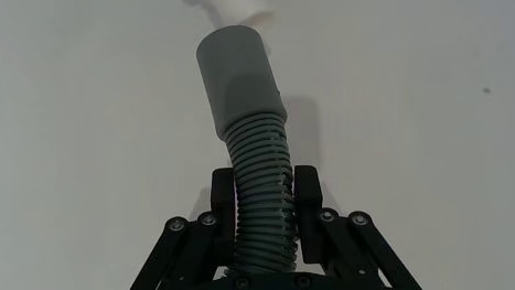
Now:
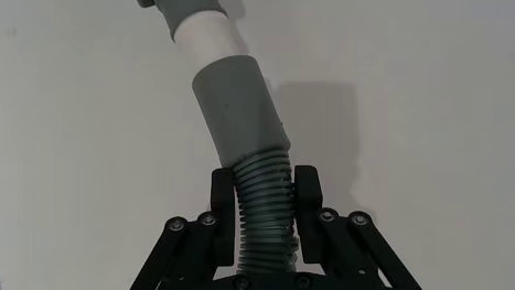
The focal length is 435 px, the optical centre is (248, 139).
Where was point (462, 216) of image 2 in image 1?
[440, 211]
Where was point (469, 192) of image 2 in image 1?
[445, 187]
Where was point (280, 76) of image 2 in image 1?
hidden
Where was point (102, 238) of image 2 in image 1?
[87, 243]
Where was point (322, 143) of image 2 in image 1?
[304, 144]
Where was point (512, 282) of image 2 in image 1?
[489, 272]
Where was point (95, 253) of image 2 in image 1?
[81, 258]
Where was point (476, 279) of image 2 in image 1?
[457, 270]
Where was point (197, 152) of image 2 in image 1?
[182, 154]
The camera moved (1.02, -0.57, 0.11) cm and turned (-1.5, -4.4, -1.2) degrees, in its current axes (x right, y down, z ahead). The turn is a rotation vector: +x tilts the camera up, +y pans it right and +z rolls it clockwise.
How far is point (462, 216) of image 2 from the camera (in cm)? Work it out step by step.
Same point in image 1: (440, 211)
Lens distortion: small
Corrected for the turn = (440, 211) rotated by (1.5, 4.4, 1.2) degrees = (479, 206)
Disparity in x = 479 - 462 = 17 px
Pixels from centre = 479 - 248 = 231 px
Depth = (focal length * move right - pixels from centre * move ahead) / disparity = (435 * 1.02 - 231 * 0.11) / 17 = (443.7 - 25.41) / 17 = 418.29 / 17 = 24.6 cm
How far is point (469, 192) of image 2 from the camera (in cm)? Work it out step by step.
Same point in image 1: (445, 187)
Lens distortion: small
Corrected for the turn = (445, 187) rotated by (1.5, 4.4, 1.2) degrees = (485, 182)
Disparity in x = 485 - 469 = 16 px
Pixels from centre = 485 - 248 = 237 px
Depth = (focal length * move right - pixels from centre * move ahead) / disparity = (435 * 1.02 - 237 * 0.11) / 16 = (443.7 - 26.07) / 16 = 417.63 / 16 = 26.1 cm
